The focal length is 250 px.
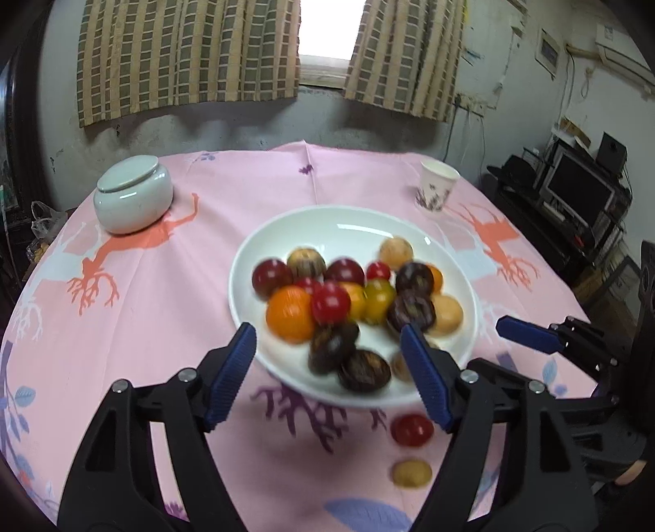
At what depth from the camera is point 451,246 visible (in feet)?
1.130

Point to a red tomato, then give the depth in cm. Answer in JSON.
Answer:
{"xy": [411, 429], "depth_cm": 14.7}

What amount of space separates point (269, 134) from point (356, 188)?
632 mm

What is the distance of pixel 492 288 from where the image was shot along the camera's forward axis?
29.0 cm

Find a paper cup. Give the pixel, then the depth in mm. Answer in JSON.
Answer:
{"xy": [436, 190], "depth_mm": 377}

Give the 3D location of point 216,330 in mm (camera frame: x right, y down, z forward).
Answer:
(-99, 64, 203)

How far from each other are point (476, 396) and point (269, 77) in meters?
0.882

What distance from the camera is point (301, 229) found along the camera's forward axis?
30.3cm

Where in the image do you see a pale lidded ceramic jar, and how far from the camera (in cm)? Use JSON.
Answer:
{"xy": [133, 194], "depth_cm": 25.2}

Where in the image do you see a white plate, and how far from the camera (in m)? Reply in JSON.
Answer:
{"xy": [311, 229], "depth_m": 0.308}

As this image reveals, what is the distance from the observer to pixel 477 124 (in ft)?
3.152

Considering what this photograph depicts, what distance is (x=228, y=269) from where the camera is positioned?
26.1 cm

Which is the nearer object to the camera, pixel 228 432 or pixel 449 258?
pixel 228 432

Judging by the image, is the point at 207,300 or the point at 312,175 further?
the point at 312,175

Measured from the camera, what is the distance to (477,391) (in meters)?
0.063

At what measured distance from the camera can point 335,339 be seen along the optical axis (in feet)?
0.547

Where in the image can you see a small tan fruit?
[411,472]

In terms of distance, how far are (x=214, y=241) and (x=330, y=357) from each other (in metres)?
0.212

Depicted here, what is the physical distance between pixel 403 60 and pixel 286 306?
87.7 centimetres

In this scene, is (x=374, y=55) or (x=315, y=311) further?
(x=374, y=55)

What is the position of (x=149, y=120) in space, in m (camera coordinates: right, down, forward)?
(-0.685, -0.538, 0.677)

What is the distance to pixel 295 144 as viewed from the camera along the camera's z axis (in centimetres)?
52.3
